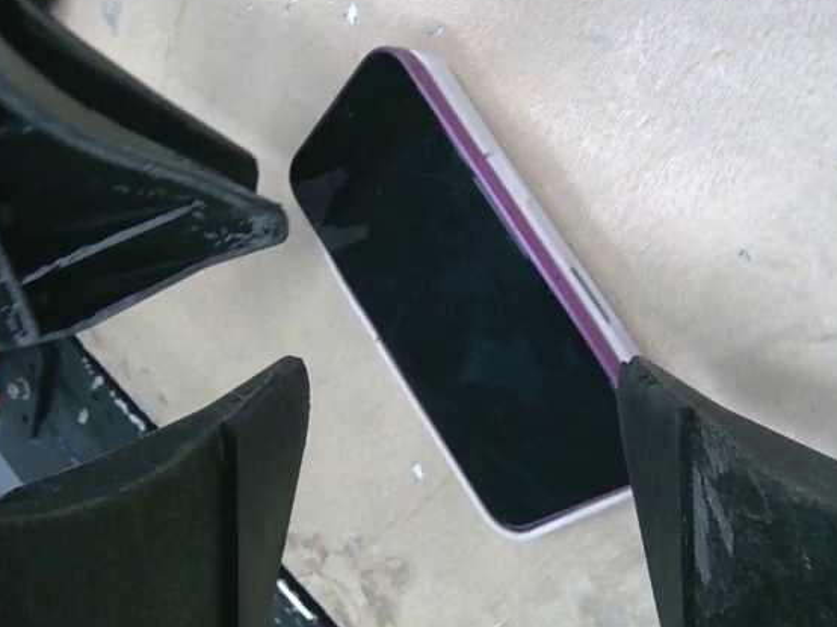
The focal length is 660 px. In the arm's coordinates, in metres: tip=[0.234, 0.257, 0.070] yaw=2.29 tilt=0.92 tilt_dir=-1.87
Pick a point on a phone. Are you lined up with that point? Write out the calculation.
Phone: pixel (503, 343)
Going straight down, the gripper lands at: (551, 337)
Offset right in the image: about -0.015 m
Offset up in the image: about -0.004 m
Image right, in the arm's axes = (cos(yaw), sin(yaw)) = (cos(2.29), sin(2.29)) = (-0.659, 0.752)
Image up, in the arm's axes = (-sin(yaw), cos(yaw)) = (-0.752, -0.659)
Move = offset right * image right + offset up * image up = -0.015 * (-0.659, 0.752) + (-0.004) * (-0.752, -0.659) = (0.013, -0.009) m
Goal = tip + move = (0.234, 0.257) + (0.013, -0.009) = (0.247, 0.248) m
Distance to move = sqrt(0.013^2 + (-0.009)^2) = 0.016 m
Lined up (within 0.02 m)? 0.016 < 0.02, so yes
